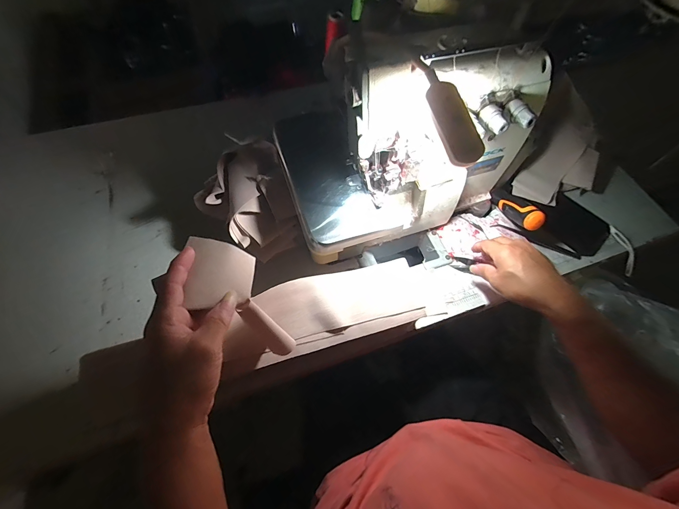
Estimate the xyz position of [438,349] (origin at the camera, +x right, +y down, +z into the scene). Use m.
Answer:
(0.184, 0.176, 0.570)

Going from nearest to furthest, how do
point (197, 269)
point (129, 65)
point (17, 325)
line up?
point (197, 269)
point (17, 325)
point (129, 65)

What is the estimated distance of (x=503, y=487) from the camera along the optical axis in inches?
10.51

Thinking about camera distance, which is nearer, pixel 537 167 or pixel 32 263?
pixel 32 263

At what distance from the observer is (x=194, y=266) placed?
0.265 m

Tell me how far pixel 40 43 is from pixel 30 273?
176.7 centimetres

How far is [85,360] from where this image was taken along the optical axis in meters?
0.324

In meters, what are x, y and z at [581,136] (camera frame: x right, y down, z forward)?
(0.388, -0.190, 0.491)

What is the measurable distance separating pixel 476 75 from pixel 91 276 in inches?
21.21

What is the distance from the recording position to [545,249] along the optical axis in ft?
1.571

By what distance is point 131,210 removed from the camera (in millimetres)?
477

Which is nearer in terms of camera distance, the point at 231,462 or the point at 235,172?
the point at 235,172

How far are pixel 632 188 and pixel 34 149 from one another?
103.6cm

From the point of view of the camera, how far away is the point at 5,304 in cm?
39.0

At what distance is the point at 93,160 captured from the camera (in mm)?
520

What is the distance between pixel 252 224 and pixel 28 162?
1.377 ft

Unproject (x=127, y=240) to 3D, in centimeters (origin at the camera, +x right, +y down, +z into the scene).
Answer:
(-31.3, -2.1, 45.3)

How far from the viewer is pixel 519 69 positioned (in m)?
0.327

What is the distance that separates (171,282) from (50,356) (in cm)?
27.6

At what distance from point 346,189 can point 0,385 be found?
457 millimetres

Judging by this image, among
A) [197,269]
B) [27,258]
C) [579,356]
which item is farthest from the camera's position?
[27,258]

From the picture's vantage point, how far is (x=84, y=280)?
16.44 inches

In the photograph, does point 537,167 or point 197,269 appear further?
point 537,167
